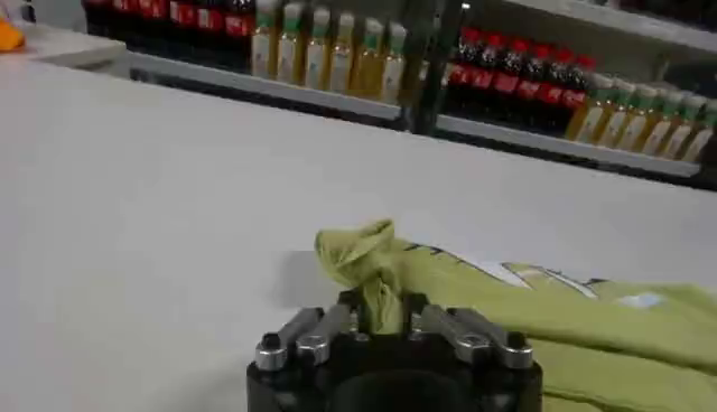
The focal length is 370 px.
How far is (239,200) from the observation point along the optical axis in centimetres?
30.4

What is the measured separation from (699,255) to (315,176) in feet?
1.426

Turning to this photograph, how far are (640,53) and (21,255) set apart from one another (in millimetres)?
1758

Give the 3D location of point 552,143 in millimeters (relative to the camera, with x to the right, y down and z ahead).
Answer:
(589, -204, 1121)

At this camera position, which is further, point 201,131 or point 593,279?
point 201,131

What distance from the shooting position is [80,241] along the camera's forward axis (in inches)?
8.83

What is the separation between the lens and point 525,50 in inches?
41.01

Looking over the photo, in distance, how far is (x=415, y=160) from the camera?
0.479 meters

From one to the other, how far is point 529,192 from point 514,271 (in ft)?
0.780

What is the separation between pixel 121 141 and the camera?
35.3 centimetres

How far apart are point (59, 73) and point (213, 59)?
0.570m

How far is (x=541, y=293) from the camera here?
0.245 m

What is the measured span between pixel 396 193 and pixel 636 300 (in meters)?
0.218

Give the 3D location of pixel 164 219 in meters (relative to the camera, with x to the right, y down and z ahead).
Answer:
(-0.138, 0.006, 0.260)

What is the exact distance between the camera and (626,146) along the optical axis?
115.0 cm

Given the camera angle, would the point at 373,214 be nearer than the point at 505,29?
Yes

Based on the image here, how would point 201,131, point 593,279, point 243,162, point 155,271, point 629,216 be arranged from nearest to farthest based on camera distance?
point 155,271, point 593,279, point 243,162, point 201,131, point 629,216

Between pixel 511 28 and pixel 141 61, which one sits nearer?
pixel 141 61

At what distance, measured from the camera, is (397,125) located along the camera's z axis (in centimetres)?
108.1

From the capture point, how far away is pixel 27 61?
0.500m

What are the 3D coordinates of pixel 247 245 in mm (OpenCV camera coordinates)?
(-78, 24, 255)

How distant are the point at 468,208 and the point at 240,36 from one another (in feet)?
2.833

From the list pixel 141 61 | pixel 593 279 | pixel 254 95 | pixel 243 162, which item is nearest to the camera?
pixel 593 279
